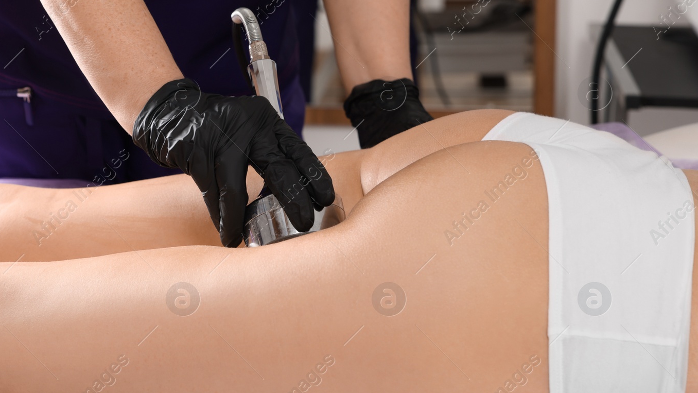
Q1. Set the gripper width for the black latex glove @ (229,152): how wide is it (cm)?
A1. Roughly 9.5 centimeters

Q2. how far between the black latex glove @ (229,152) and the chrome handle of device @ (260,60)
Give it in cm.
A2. Roughly 8.8 centimeters

